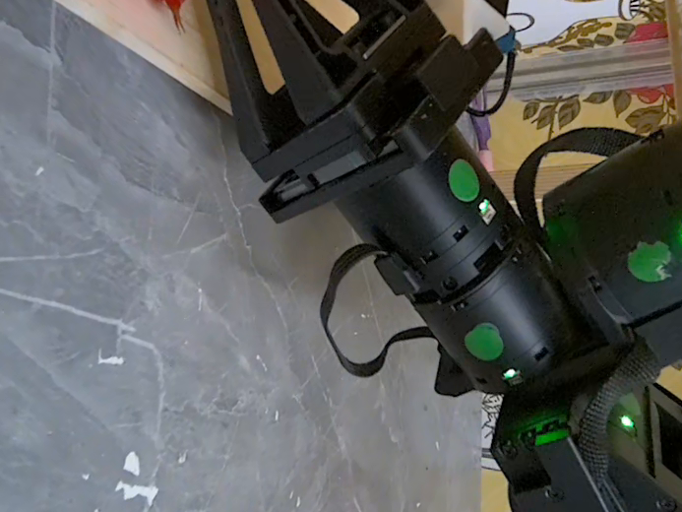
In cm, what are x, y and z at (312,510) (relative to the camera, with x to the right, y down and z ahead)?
(-1.6, 13.6, 39.7)

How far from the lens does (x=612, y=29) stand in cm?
81.9

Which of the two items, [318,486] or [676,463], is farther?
[318,486]

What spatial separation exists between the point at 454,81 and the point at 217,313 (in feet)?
0.504

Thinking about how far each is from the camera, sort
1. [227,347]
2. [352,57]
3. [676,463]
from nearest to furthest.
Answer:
[352,57]
[676,463]
[227,347]

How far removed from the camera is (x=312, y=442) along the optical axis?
0.398 meters

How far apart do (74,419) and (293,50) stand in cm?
14.2

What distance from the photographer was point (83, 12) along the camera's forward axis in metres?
0.211

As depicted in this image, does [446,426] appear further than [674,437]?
Yes

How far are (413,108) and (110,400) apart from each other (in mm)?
149

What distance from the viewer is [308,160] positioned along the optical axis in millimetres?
246

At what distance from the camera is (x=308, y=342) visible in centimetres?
39.8

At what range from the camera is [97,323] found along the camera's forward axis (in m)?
0.243

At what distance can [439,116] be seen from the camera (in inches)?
8.55

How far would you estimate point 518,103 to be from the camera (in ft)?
3.040

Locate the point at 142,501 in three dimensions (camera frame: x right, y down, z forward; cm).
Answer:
(-7.6, 8.7, 26.5)

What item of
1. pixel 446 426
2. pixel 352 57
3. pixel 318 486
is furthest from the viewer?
pixel 446 426

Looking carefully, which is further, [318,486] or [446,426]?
[446,426]

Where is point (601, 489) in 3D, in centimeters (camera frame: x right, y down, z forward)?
(9.8, 8.1, 25.4)

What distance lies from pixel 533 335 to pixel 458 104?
0.093 metres

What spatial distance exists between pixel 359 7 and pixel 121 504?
199 millimetres

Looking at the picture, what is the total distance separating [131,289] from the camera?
0.850ft

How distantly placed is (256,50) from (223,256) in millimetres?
96
